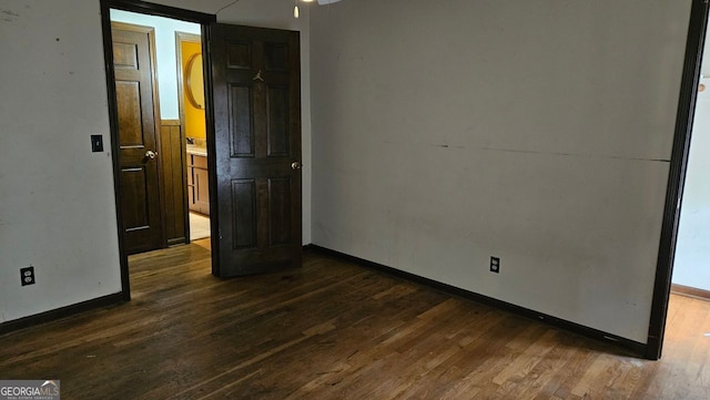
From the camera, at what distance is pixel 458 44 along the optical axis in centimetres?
329

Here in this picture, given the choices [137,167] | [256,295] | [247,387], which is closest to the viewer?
[247,387]

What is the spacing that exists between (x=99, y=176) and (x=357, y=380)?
6.94ft

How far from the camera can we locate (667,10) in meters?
2.45

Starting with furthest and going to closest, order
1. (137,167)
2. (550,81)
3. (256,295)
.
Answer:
(137,167), (256,295), (550,81)

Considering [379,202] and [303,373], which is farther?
[379,202]

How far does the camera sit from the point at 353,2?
3875 millimetres

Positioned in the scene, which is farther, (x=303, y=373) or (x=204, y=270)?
(x=204, y=270)

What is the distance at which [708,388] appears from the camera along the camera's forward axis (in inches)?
94.1

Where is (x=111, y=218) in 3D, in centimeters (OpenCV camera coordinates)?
(-164, 13, 325)

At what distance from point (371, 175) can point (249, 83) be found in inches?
47.7

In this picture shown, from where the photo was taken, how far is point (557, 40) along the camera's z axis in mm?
2840

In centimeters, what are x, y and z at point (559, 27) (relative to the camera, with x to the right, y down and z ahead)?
(120, -101, 282)

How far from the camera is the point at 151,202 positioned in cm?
445

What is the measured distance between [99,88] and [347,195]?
2.07 metres

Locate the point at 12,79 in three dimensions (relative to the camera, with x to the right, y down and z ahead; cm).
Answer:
(-194, -69, 273)

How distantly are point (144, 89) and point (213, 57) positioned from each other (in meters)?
1.10

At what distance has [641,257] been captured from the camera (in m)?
2.67

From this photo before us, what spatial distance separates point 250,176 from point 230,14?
1.25 meters

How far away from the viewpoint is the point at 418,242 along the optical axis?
373 cm

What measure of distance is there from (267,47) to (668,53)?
2624 millimetres

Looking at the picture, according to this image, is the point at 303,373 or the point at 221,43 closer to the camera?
the point at 303,373

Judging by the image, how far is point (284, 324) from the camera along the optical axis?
3.03 meters
